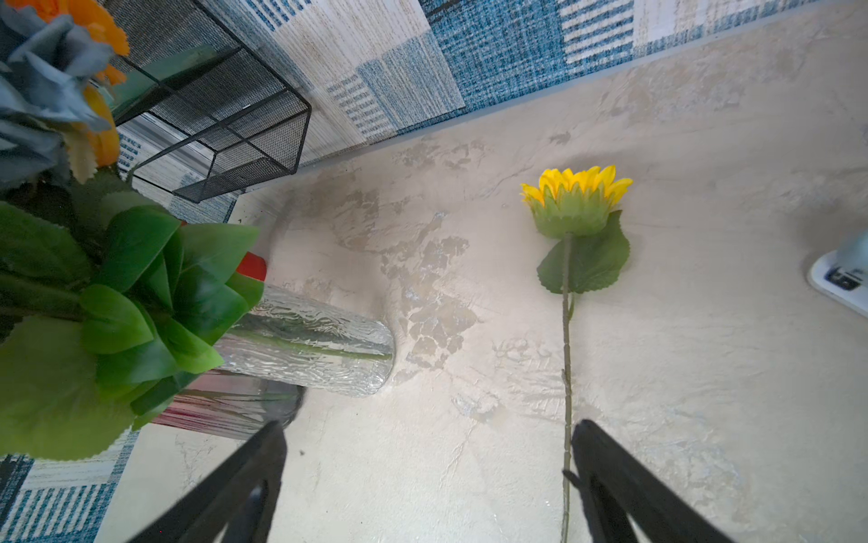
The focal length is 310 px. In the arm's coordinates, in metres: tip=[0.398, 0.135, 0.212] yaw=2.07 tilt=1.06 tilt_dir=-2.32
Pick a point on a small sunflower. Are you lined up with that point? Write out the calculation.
Small sunflower: pixel (574, 200)
Going straight down, the gripper lands at: (549, 449)
Error right in the picture ~ 0.061 m
Error up in the picture ~ 0.167 m
Picture right, in the arm's axes = (cos(yaw), sin(yaw)) = (cos(2.07), sin(2.07)) = (-0.479, 0.878)
Picture up, in the arm's axes = (-sin(yaw), cos(yaw)) = (-0.878, -0.479)
Move = error right * picture right + error up * picture up = 0.061 * (-0.479, 0.878) + 0.167 * (-0.878, -0.479) = (-0.176, -0.026) m
Goal = tip + move = (0.398, 0.135) + (-0.176, -0.026) = (0.222, 0.109) m
Length of the move = sqrt((-0.176)**2 + (-0.026)**2) = 0.178 m
Lined up (within 0.02 m)? 0.178 >= 0.02, so no
